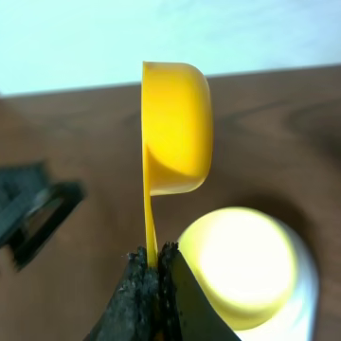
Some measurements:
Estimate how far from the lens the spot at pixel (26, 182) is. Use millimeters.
141 mm

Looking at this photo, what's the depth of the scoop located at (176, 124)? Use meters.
0.109 m

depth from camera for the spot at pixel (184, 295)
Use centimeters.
6.8 cm

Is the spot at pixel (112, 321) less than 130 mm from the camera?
yes

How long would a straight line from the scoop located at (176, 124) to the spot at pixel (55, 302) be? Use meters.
0.443 m

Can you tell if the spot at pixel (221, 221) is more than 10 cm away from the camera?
yes

